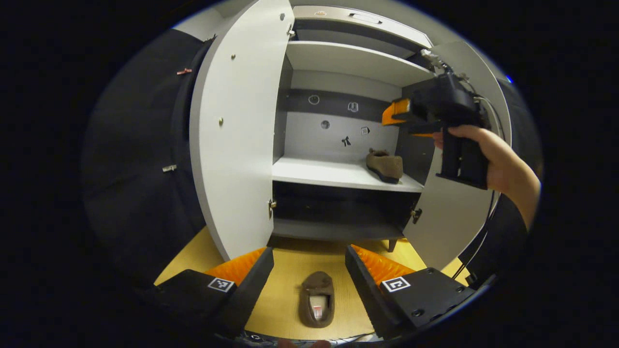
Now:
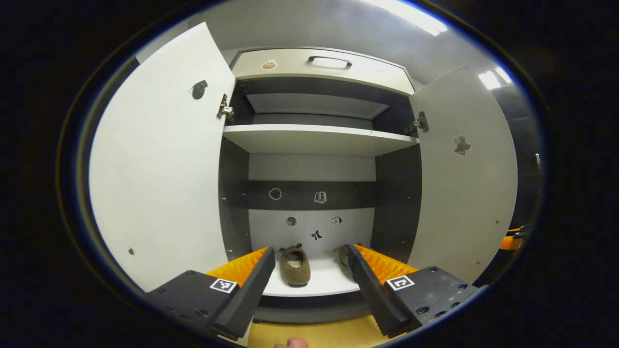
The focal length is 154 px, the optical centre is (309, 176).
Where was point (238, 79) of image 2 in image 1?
[296, 18]
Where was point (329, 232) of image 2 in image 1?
[357, 140]
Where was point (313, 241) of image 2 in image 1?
[342, 147]
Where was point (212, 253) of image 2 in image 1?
[268, 113]
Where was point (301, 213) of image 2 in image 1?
[334, 118]
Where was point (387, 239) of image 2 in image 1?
[408, 156]
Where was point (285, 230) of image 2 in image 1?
[318, 132]
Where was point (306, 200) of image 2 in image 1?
[340, 107]
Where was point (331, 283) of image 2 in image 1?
[356, 178]
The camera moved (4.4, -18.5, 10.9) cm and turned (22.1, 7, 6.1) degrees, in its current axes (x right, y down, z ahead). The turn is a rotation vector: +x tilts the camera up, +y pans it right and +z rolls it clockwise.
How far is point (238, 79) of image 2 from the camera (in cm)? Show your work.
Same point in image 1: (296, 18)
Lens distortion: too large to triangulate
Estimated depth ≈ 29.4 cm
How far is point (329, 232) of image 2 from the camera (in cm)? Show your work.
Same point in image 1: (357, 140)
Lens distortion: too large to triangulate
Estimated depth ≈ 56.6 cm
